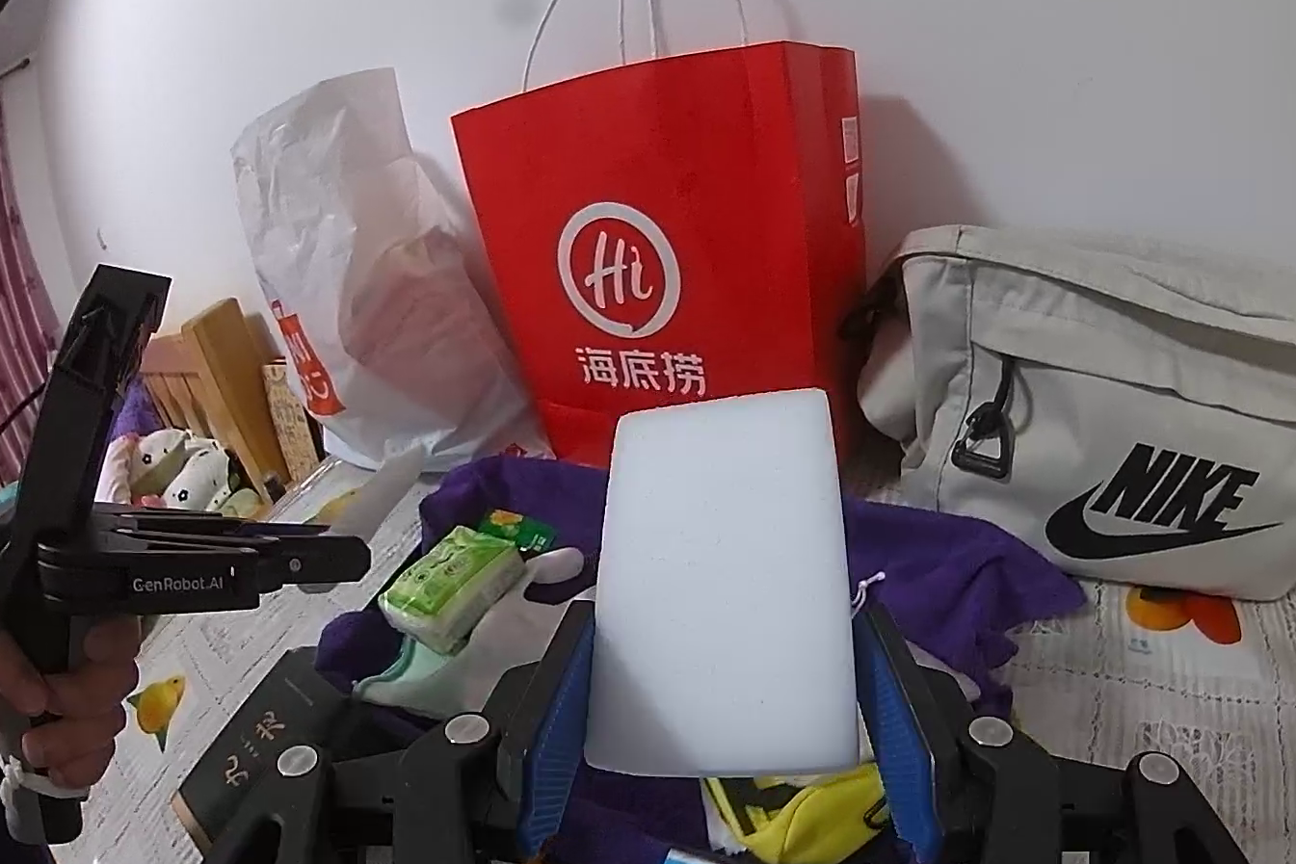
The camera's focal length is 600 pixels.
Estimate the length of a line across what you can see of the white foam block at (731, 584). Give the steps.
Real span ≈ 5.1 cm
Endpoints: (598, 590), (848, 579)
Apparent span = √((848 - 598)² + (590 - 579)²) = 250 px
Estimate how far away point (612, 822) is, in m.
0.196
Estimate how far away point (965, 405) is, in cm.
29.7
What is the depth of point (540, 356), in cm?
40.0
